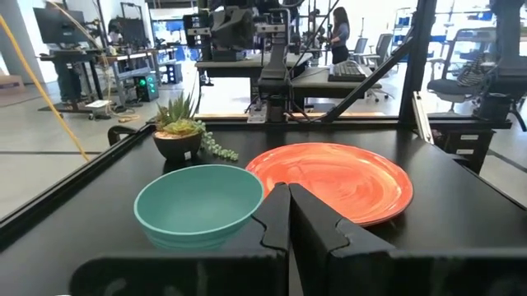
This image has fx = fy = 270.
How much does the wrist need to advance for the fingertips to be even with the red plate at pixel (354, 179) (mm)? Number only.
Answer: 323
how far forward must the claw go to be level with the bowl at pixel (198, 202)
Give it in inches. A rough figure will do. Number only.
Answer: 9
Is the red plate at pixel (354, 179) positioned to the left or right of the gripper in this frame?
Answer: right
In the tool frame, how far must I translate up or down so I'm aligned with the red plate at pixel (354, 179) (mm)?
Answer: down: 151
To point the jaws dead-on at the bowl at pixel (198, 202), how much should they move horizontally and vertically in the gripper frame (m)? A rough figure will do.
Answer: left: 0.11, then down: 0.14
